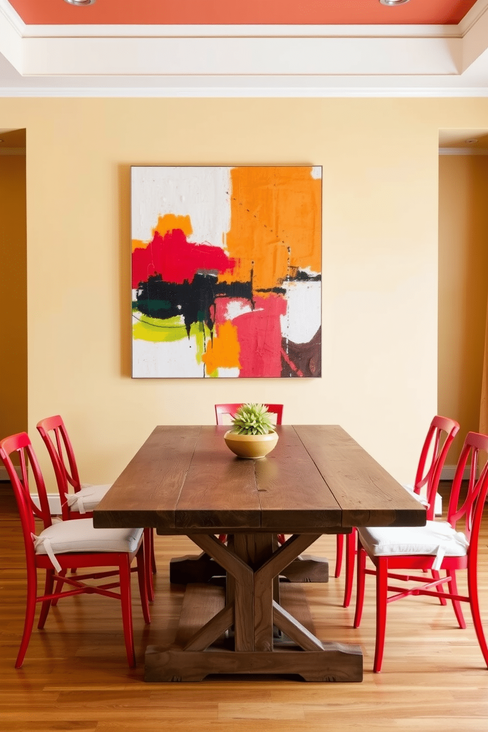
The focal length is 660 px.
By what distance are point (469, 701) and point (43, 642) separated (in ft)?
5.66

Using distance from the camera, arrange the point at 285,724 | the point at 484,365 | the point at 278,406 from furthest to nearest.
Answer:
the point at 484,365 → the point at 278,406 → the point at 285,724

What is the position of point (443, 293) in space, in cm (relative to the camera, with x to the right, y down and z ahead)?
(167, -61, 552)

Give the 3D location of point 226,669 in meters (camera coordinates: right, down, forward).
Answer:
(-0.07, 1.13, 2.46)

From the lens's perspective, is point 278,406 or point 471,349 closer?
point 278,406

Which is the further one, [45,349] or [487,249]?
[487,249]

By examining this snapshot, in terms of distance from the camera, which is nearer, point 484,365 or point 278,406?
point 278,406

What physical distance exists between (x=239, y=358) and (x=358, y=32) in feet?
7.52

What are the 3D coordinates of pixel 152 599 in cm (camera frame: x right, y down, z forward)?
(-45, 115, 324)

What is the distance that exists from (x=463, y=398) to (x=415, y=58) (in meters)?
2.70

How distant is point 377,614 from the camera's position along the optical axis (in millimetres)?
2576

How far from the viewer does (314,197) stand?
4586 millimetres

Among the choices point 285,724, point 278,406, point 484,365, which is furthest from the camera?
point 484,365

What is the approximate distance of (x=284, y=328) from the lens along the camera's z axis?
4.61 m

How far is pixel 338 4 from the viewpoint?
4.02m

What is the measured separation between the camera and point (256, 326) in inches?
181

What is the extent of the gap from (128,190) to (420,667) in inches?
138

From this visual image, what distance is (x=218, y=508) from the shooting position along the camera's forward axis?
6.83ft

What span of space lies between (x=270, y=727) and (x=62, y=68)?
13.3 ft

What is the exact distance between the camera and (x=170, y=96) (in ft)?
14.9

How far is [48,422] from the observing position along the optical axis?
3.29 m

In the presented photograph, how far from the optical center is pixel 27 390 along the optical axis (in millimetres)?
5312

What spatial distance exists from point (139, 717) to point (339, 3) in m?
3.94
